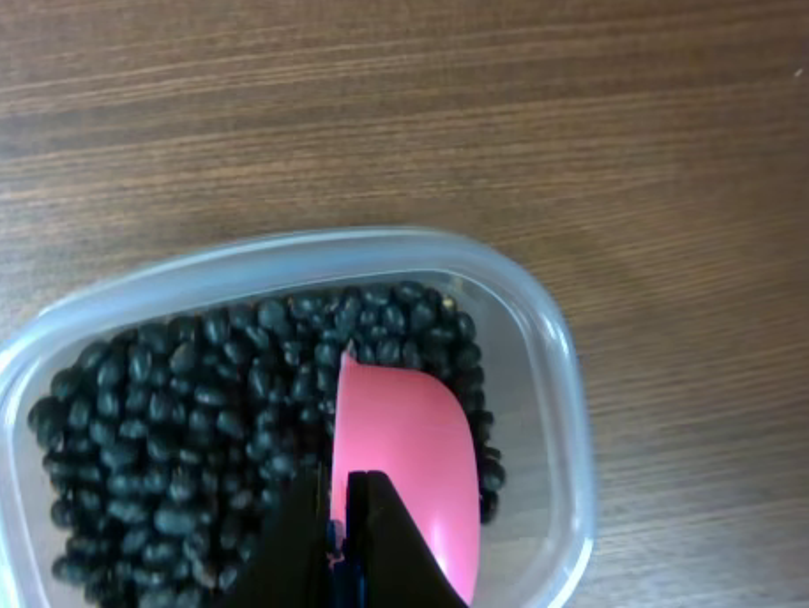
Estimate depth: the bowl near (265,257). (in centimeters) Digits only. 14.9
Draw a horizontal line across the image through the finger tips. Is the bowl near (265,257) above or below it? above
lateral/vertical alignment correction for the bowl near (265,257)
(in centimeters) 2.1 left, then 1.7 up
